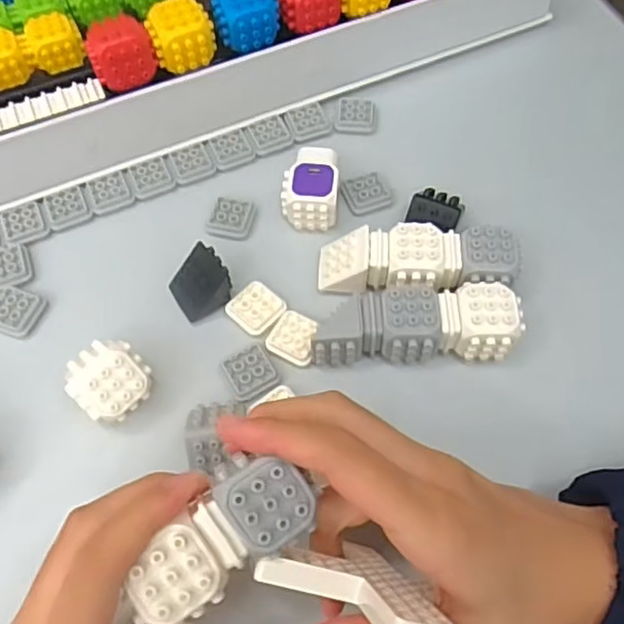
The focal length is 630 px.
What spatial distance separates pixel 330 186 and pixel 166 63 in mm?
126

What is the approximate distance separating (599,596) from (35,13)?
1.584 feet

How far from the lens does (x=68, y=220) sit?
15.56 inches

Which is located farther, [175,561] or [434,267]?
[434,267]

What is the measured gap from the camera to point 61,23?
427 mm

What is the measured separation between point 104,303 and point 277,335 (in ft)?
0.354

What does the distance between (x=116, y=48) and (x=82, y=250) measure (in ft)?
0.395

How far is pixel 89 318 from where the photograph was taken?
1.203 ft

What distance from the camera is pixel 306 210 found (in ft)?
1.225

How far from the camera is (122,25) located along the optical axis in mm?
363

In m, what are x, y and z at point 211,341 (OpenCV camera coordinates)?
(-0.057, 0.017, 0.356)

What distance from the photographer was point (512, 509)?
0.769ft

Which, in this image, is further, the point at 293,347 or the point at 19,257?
the point at 19,257

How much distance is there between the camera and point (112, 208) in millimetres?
401

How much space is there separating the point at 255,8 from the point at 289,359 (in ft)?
0.692

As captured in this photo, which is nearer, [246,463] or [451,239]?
[246,463]

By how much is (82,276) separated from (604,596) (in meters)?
0.315

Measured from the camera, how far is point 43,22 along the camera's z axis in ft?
1.393

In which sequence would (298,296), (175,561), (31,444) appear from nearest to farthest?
(175,561), (31,444), (298,296)

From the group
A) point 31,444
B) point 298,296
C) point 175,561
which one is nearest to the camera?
point 175,561

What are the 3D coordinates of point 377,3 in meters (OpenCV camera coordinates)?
(0.042, -0.198, 0.403)

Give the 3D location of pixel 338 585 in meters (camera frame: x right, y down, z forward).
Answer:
(0.010, 0.102, 0.232)

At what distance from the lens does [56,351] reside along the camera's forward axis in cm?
35.6
